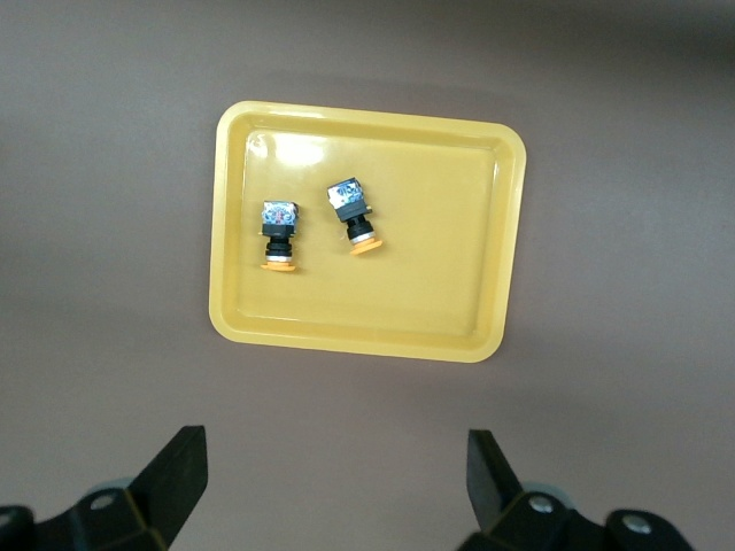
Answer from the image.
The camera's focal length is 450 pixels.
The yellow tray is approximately thirty-four centimetres in width.
